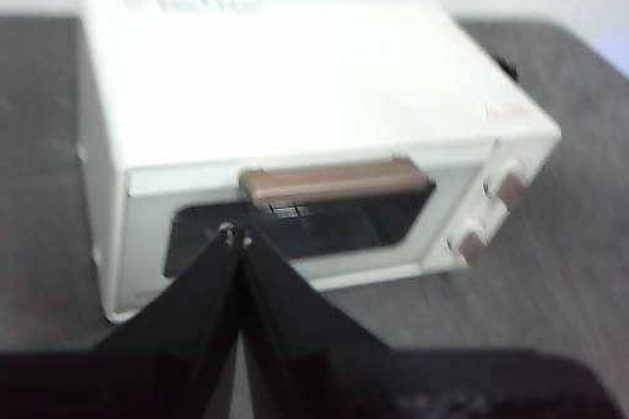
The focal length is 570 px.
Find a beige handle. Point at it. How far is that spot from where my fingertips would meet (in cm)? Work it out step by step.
Where the fingertips would meet: at (243, 263), depth ≈ 12.3 cm
Beige handle: at (317, 183), depth ≈ 37.8 cm
Ahead = object depth - fingertip depth = 37.8 - 12.3 = 25.5 cm
Right of the fingertips ≈ 5.1 cm
Down from the fingertips ≈ 0.8 cm
Straight-line distance = √(ahead² + right² + down²) = √(25.5² + 5.1² + 0.8²) = 26.0 cm
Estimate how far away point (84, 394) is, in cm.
5.2
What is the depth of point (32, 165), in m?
0.600
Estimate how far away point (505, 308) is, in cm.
57.9
